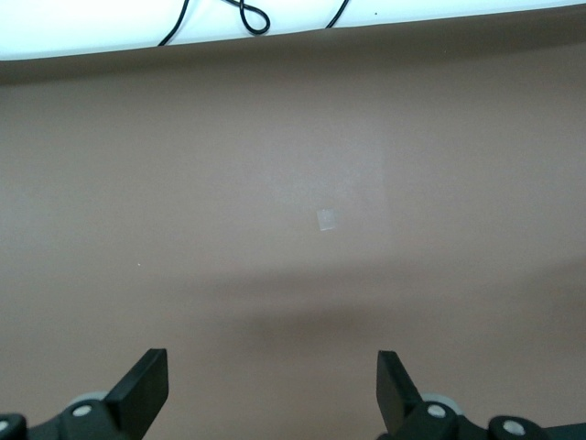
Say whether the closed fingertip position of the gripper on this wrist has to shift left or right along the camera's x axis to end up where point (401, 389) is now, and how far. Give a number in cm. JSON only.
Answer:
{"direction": "right", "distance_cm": 4.6}

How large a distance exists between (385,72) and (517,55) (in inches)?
7.56

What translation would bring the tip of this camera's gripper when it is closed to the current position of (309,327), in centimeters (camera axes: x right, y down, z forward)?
(3.1, 9.3, 36.8)

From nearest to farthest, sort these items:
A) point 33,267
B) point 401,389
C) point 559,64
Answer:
point 401,389 < point 559,64 < point 33,267

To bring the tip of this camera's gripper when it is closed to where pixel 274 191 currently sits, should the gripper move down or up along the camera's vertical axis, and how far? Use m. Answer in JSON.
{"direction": "up", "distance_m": 0.111}

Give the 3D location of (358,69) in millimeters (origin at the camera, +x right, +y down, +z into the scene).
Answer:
(92, -228, 522)

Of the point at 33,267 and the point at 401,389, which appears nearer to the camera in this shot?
the point at 401,389

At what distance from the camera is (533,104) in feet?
1.681

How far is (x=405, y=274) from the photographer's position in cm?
52.5

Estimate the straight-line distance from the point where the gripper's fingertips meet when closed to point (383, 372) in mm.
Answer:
52

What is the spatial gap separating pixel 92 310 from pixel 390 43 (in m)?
0.605

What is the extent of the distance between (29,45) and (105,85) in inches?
5.27

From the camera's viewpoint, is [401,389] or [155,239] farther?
[155,239]

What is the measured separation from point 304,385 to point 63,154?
51.2cm

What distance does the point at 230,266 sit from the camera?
536 mm

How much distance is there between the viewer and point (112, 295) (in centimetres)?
54.5

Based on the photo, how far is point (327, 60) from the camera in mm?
524

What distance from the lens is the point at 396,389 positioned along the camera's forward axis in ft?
0.389

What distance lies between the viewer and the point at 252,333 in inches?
21.12

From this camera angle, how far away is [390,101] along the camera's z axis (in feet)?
1.709

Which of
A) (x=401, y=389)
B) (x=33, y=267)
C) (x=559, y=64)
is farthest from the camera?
(x=33, y=267)

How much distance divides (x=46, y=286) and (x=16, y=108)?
27.9cm

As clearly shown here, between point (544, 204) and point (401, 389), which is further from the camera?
point (544, 204)

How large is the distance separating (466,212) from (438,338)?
0.192 meters

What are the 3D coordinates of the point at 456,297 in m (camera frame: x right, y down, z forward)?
(0.238, 0.109, 0.523)

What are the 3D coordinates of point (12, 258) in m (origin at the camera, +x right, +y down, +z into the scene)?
(-0.443, 0.055, 0.550)

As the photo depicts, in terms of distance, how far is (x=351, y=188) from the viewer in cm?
52.6
